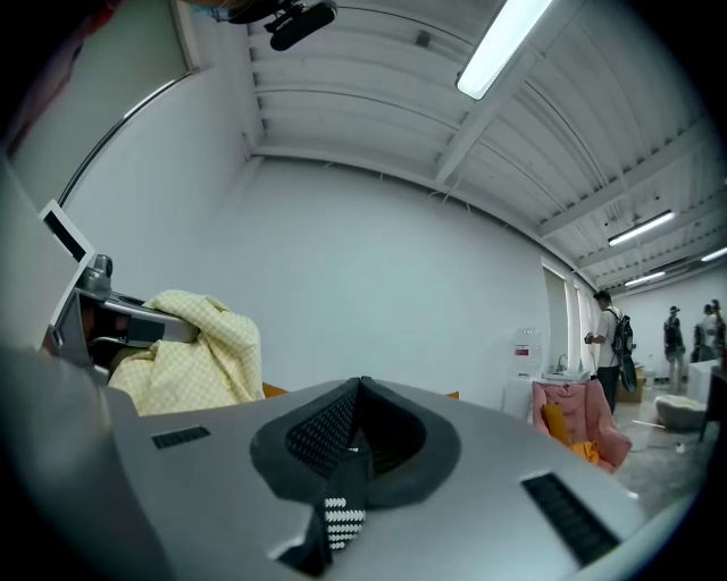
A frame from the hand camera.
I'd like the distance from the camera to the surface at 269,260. 115 cm
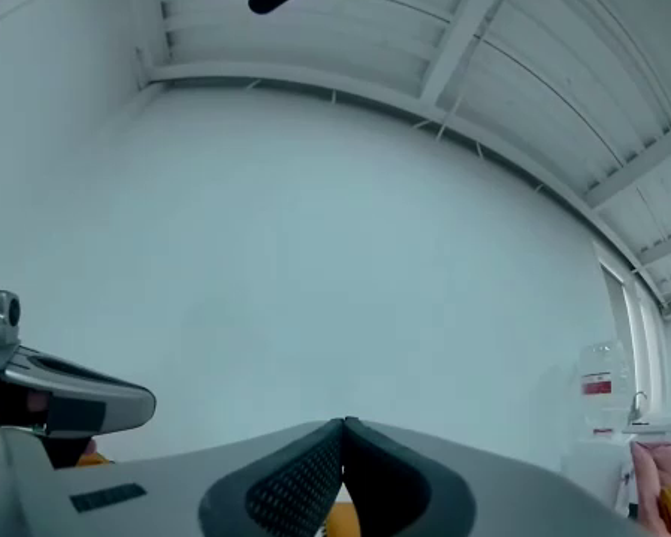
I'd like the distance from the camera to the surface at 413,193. 104 cm
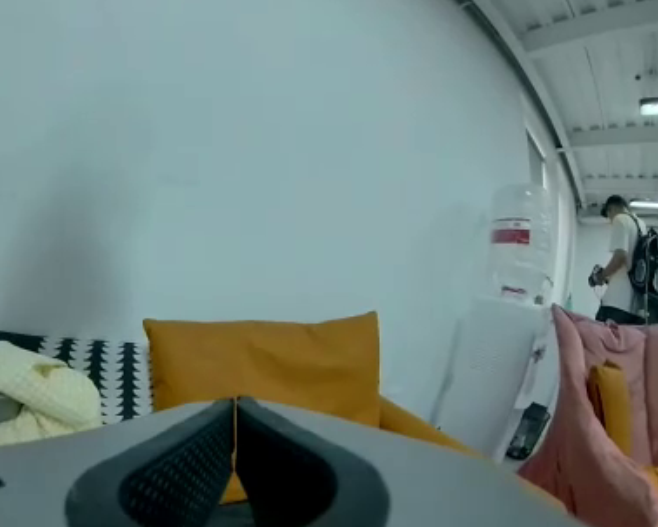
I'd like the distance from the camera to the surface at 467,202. 116 cm
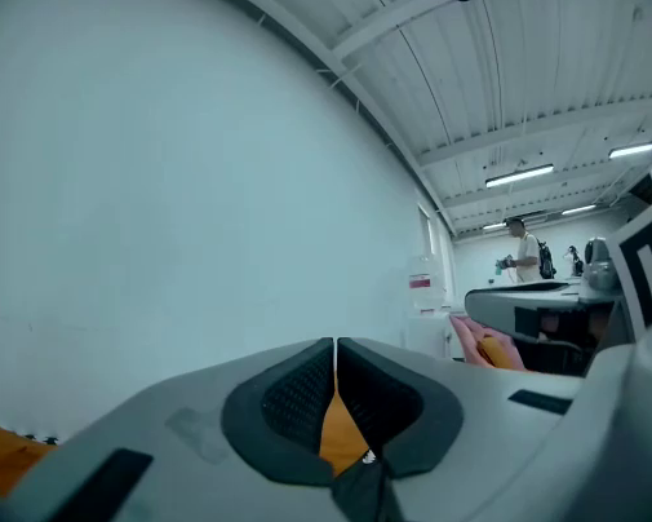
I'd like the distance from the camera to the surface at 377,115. 143 cm
